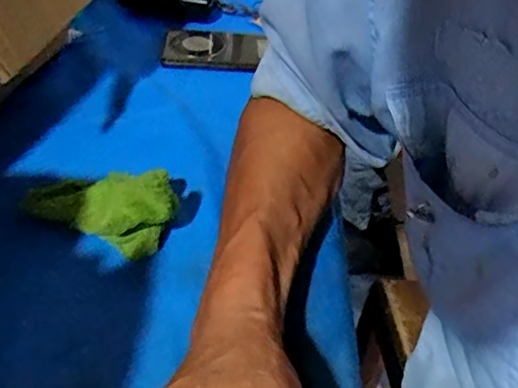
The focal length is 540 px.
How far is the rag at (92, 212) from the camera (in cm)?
37.5
